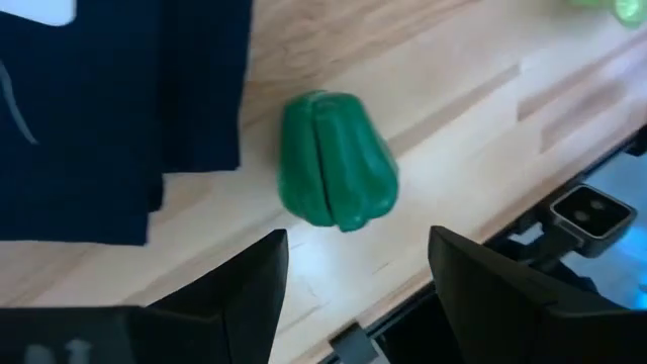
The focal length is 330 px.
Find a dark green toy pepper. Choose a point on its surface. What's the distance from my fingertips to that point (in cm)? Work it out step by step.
Where the fingertips would meet: pixel (357, 242), depth ≈ 11.0 cm
Dark green toy pepper: pixel (336, 174), depth ≈ 11.6 cm
Forward = object depth − fingertip depth = 11.6 − 11.0 = 0.6 cm
Right of the fingertips ≈ -0.7 cm
Down from the fingertips ≈ -2.3 cm
Distance = √(forward² + right² + down²) = √(0.6² + (-0.7)² + (-2.3)²) = 2.5 cm
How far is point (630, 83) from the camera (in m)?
0.263
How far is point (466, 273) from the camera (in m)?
0.081
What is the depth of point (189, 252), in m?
0.148
